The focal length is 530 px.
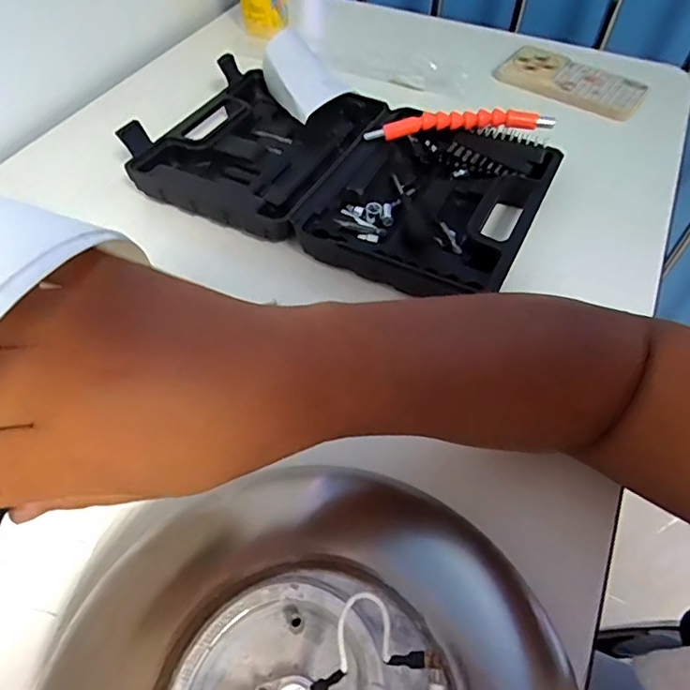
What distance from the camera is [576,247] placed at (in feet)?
3.033

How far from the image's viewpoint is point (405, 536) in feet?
0.840

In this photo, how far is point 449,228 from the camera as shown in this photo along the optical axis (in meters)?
0.436

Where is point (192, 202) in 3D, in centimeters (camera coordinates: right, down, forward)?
(-13.0, -12.2, 45.4)

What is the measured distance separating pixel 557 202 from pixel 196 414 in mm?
784

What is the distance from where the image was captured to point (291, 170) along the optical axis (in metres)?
0.502

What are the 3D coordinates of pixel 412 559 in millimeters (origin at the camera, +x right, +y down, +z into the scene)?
(32, 101, 252)

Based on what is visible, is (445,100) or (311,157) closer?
(311,157)

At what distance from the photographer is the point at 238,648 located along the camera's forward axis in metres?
0.207

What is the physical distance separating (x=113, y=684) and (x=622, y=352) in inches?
11.09

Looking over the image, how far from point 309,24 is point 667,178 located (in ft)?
1.985

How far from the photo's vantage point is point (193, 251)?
0.476 metres

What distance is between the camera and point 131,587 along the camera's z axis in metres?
0.251

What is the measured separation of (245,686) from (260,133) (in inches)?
18.98

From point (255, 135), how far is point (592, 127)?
38.8cm

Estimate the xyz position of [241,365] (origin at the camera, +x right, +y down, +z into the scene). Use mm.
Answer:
(-33, 6, 168)

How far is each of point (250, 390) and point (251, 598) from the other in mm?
95

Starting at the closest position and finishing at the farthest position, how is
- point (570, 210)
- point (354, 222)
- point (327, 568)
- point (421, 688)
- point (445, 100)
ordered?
point (421, 688), point (327, 568), point (354, 222), point (445, 100), point (570, 210)

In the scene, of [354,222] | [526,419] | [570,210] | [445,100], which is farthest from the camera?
[570,210]

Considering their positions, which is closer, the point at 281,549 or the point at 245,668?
the point at 245,668

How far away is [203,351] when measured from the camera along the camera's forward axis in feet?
0.534

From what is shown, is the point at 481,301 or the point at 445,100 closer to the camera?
the point at 481,301

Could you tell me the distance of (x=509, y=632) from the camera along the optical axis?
235 mm
